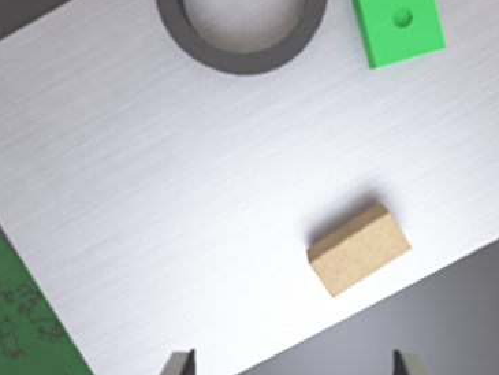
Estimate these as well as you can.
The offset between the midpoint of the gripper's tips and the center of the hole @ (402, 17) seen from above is 12.8 cm.
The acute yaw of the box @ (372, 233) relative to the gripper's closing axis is 33 degrees.
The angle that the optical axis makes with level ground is 78 degrees.
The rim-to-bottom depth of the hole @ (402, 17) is 0.6 cm.
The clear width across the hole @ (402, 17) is 1.2 cm.
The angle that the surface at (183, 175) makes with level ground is 0 degrees.
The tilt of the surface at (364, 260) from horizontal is 0 degrees.
